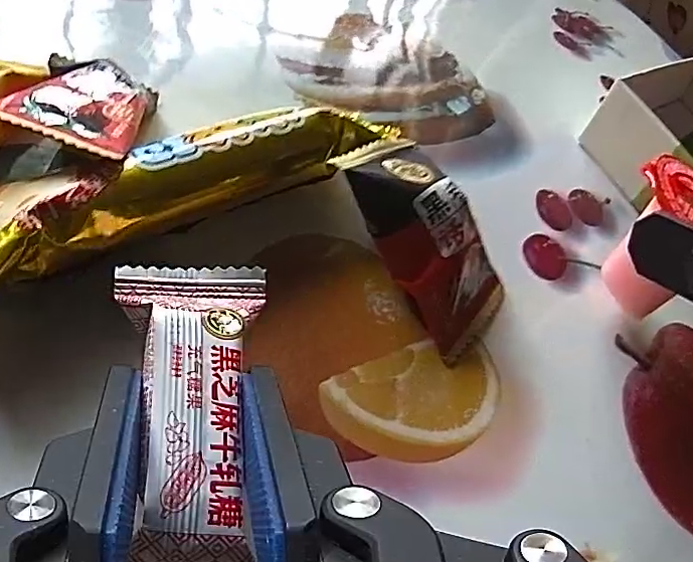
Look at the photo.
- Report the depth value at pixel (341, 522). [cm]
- 8.1 cm
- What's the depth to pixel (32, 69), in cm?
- 16.0 cm
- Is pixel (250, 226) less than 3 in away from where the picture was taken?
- no
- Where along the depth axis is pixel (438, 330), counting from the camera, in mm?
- 169 mm
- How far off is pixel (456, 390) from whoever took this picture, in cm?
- 16.7 cm
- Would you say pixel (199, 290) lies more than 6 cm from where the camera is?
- yes
